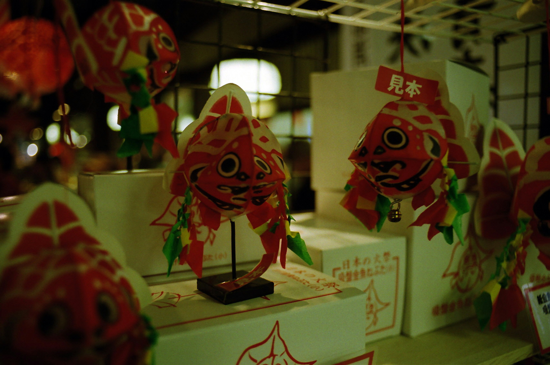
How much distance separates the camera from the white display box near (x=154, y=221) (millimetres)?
About 663 mm

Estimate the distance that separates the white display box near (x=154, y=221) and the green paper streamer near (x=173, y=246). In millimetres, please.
About 86 mm

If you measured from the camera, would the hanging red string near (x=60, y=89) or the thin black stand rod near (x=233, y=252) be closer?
The hanging red string

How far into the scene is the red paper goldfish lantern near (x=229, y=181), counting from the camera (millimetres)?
About 527 mm

